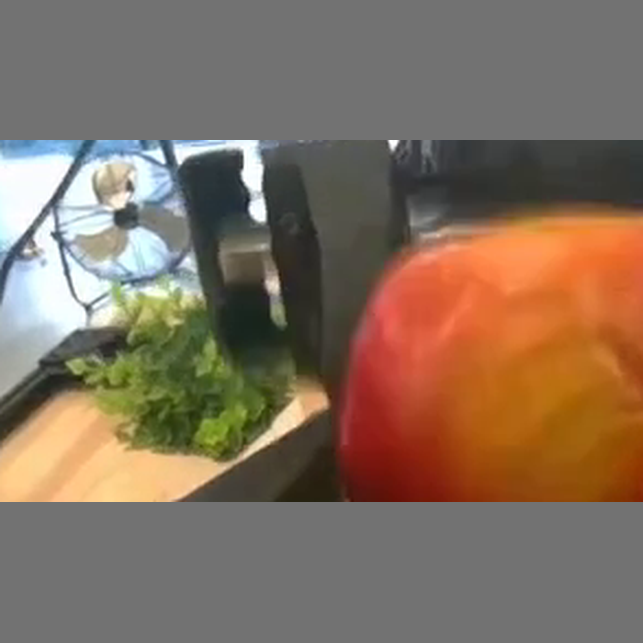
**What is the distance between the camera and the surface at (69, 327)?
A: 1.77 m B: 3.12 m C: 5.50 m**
B

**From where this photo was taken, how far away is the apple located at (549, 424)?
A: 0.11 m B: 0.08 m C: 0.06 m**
B

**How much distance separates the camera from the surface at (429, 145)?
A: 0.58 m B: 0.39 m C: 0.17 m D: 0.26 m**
C

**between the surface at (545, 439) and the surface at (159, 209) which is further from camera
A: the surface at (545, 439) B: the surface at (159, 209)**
B

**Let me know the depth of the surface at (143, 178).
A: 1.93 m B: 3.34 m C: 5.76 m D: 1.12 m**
B

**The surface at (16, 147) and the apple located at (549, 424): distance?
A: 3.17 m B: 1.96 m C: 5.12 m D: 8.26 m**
C

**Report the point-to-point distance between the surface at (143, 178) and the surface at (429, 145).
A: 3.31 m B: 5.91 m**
A

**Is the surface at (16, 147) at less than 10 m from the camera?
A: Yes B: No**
A

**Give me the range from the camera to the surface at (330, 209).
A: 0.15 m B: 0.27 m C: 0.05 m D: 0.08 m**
A

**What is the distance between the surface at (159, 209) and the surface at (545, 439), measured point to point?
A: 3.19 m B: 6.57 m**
A

